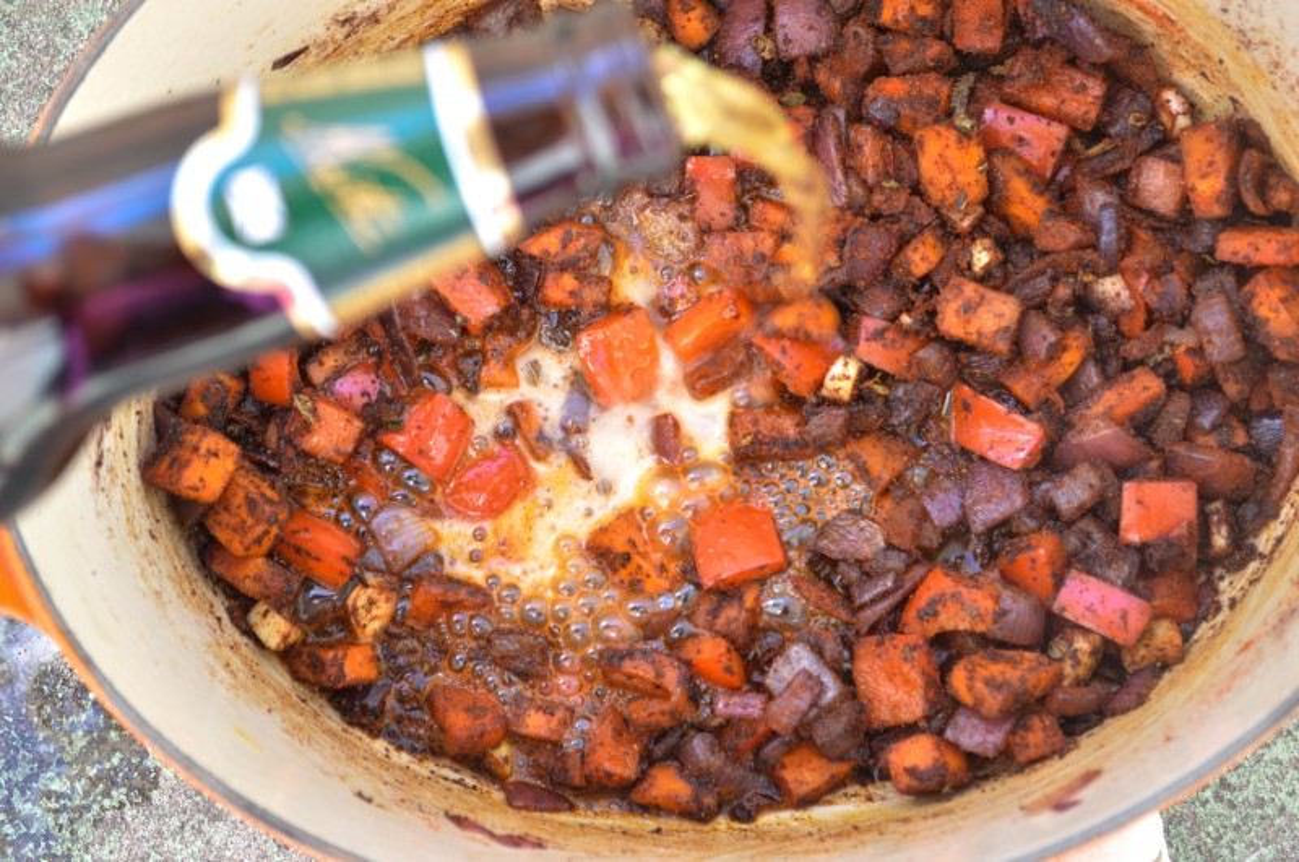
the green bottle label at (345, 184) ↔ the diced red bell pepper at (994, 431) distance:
6.7in
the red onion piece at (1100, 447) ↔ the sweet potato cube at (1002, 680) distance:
2.2in
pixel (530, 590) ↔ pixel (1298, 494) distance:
6.5in
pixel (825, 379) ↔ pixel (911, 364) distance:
0.7in
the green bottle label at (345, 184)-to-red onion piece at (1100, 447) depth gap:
4.4in
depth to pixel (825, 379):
15.4in
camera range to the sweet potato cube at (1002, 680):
14.4in
